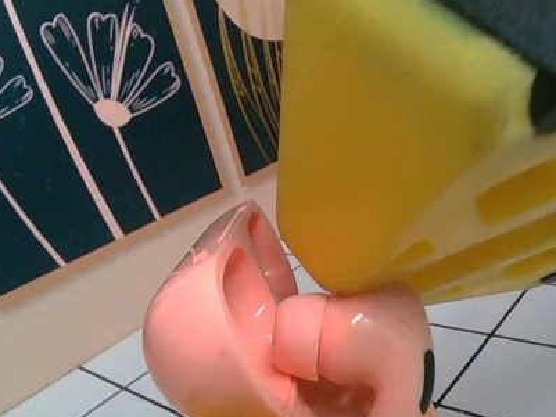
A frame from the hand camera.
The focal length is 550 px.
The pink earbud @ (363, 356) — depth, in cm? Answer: 6.2 cm
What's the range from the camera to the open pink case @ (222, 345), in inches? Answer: 2.2 in
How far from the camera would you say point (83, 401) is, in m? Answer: 0.549 m
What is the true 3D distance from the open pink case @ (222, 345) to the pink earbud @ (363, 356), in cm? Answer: 1.7 cm
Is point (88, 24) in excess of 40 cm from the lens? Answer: yes
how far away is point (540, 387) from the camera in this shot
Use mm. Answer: 383 mm
